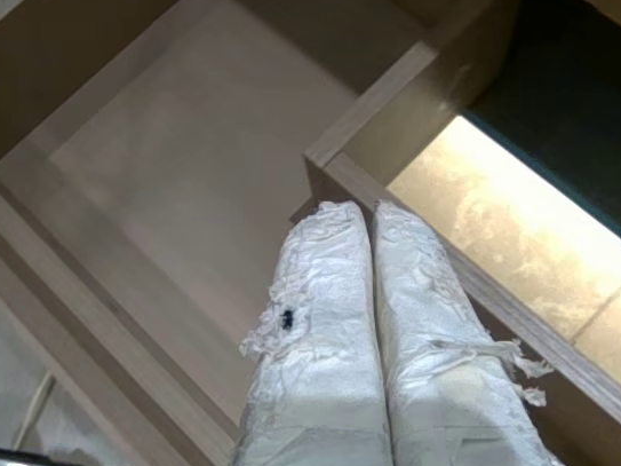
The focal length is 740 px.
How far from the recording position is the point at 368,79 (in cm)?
65.5

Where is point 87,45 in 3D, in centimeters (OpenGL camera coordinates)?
(-19.7, 16.4, -65.3)

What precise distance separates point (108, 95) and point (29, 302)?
1.026ft

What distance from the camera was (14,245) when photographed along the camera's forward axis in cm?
48.5

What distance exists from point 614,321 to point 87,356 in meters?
0.424

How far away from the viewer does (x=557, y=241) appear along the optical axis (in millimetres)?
632

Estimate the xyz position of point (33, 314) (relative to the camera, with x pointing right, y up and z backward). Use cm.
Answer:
(-15.5, -4.5, -40.6)

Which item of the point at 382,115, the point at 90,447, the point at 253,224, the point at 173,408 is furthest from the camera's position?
the point at 90,447

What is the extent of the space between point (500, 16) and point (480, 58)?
4.1 centimetres

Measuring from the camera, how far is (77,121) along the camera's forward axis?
2.197ft

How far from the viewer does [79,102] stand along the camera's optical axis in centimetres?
67.6

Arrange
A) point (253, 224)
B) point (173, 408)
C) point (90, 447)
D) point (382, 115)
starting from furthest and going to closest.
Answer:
1. point (90, 447)
2. point (253, 224)
3. point (382, 115)
4. point (173, 408)

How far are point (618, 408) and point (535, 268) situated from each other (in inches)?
8.08

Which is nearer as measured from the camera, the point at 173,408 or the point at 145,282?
the point at 173,408

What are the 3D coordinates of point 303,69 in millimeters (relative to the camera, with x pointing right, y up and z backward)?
(-8, 145, -666)

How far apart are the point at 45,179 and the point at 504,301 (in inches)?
16.34

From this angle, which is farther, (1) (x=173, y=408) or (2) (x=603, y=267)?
(2) (x=603, y=267)

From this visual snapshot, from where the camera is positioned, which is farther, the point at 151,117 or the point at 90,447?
the point at 90,447

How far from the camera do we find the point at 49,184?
649mm

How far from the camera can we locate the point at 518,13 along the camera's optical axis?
59.9cm

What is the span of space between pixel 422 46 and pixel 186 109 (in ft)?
0.764

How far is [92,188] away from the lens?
645 millimetres

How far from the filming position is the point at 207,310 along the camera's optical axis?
0.597 metres
